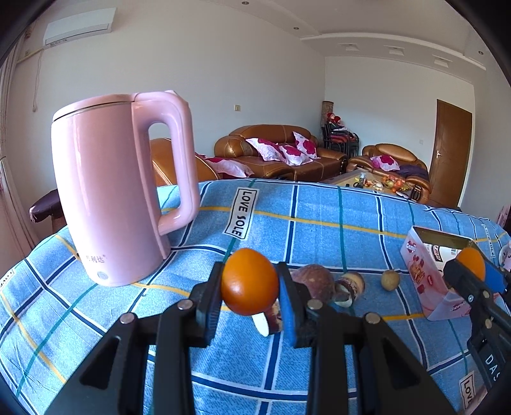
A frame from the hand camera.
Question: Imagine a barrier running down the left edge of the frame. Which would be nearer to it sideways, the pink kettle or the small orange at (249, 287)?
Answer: the pink kettle

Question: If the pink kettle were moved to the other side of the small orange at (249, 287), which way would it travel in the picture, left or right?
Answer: right

